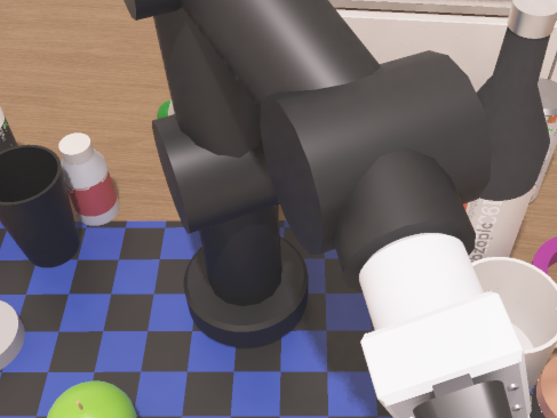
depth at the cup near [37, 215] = 623 millimeters
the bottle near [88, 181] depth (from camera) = 676 millimeters
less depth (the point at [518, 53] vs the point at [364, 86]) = the point at [364, 86]
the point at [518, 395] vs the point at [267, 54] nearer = the point at [518, 395]
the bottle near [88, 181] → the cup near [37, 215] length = 70 millimeters
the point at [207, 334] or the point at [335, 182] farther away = the point at [207, 334]
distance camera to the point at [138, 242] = 708 millimeters
